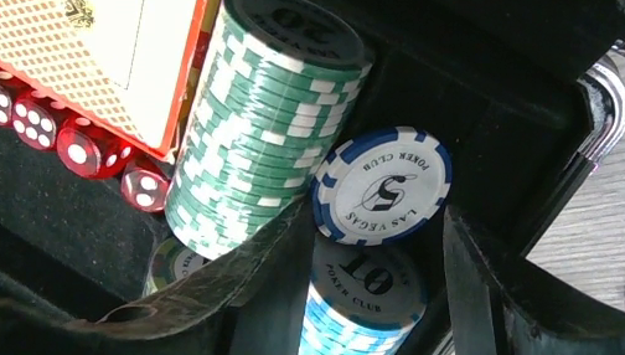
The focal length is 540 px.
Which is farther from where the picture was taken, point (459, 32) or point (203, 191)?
point (203, 191)

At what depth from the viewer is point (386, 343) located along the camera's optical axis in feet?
0.49

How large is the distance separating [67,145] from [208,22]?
73mm

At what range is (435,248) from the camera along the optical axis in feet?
0.55

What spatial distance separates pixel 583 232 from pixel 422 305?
5.5 cm

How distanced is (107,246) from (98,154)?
0.215ft

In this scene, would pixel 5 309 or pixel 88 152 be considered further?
pixel 88 152

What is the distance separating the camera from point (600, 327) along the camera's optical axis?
0.216ft

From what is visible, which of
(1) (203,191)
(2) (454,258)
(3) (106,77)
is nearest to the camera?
(2) (454,258)

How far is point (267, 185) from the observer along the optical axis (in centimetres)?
14.0

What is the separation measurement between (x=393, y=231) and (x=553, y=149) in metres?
0.05

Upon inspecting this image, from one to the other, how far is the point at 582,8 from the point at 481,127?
5.4 centimetres

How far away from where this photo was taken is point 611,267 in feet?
0.52

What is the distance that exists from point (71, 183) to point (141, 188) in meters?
0.06

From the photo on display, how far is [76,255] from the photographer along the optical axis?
0.816 feet

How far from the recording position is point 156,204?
0.19m

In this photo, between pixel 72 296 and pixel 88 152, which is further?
pixel 72 296

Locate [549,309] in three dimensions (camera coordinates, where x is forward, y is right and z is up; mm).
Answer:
(73, 34, -19)

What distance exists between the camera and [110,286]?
0.815 ft

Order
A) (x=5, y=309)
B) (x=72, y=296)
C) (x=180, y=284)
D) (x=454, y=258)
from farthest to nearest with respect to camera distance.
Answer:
1. (x=72, y=296)
2. (x=454, y=258)
3. (x=180, y=284)
4. (x=5, y=309)

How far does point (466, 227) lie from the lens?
0.12m

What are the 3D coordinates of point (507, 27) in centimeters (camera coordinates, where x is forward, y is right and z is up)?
(10.5, 4.0, 3.1)

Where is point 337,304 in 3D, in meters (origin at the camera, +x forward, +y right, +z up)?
(0.147, 0.007, -0.034)
